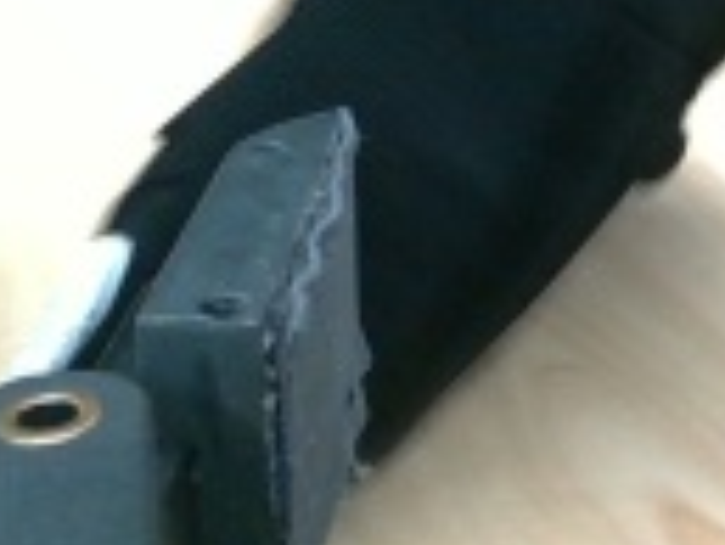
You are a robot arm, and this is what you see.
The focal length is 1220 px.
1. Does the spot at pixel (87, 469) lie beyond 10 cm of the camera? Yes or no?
No.
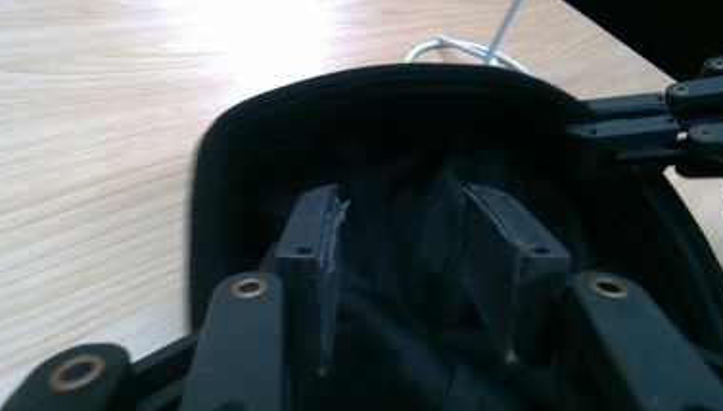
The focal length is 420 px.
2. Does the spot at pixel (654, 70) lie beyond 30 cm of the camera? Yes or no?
Yes.
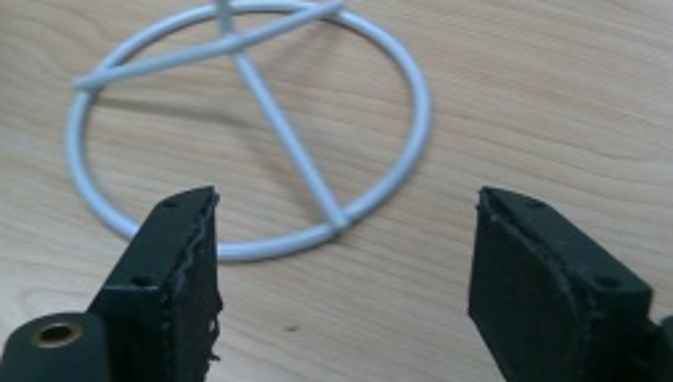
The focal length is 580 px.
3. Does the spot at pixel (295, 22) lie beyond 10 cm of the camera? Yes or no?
Yes.
